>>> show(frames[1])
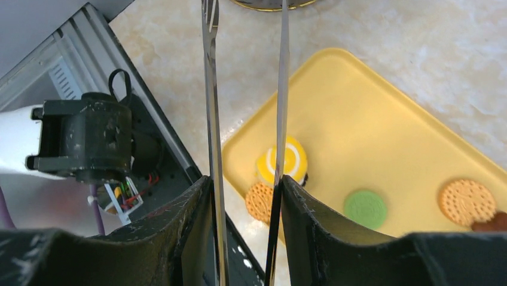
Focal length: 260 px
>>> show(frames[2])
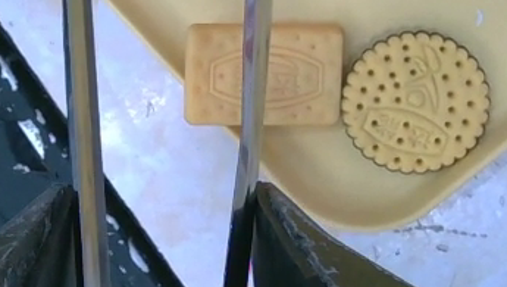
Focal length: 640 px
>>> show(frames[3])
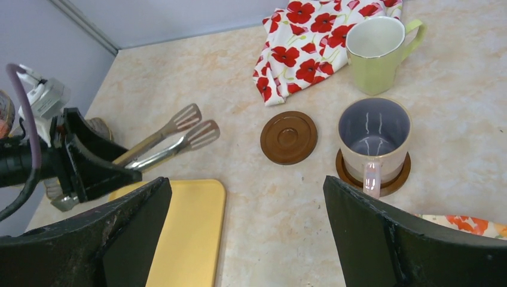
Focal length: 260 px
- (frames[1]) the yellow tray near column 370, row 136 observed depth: 12 inches
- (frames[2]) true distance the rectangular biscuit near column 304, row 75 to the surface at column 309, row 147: 1 inch
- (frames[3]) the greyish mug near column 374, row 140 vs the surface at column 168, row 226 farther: the surface at column 168, row 226
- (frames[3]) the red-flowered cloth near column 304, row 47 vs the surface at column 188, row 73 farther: the surface at column 188, row 73
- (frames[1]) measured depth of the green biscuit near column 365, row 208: 11 inches
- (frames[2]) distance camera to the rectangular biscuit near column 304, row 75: 9 inches
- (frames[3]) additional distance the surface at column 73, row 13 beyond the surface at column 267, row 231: 15 inches
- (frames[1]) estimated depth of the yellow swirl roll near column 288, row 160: 11 inches
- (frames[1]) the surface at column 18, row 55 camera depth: 18 inches
